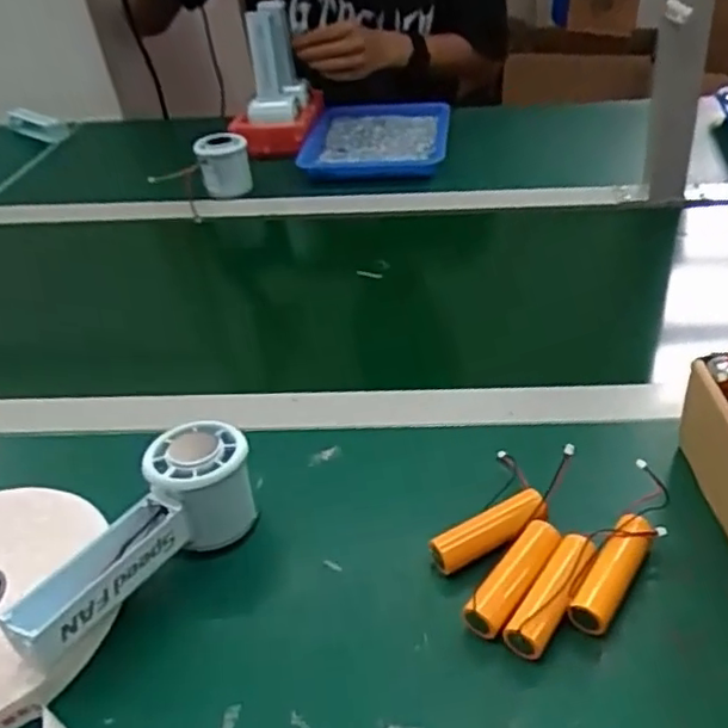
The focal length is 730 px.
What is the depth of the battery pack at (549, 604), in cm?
39.6
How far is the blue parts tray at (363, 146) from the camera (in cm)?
93.8
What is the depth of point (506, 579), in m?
0.397
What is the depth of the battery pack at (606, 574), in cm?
40.5
